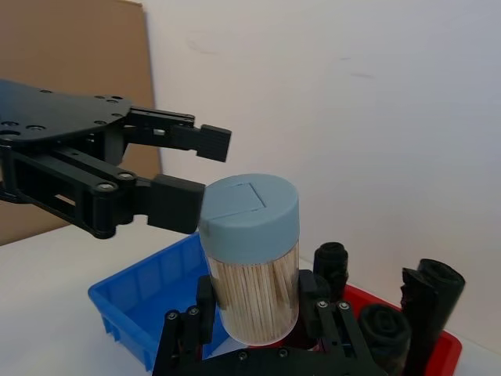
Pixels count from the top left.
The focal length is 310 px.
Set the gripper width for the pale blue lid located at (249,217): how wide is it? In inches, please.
1.7 in

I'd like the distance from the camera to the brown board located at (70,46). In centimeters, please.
65.4 cm

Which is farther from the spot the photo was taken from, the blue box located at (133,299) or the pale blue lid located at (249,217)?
The blue box

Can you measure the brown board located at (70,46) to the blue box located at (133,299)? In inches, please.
21.5 in

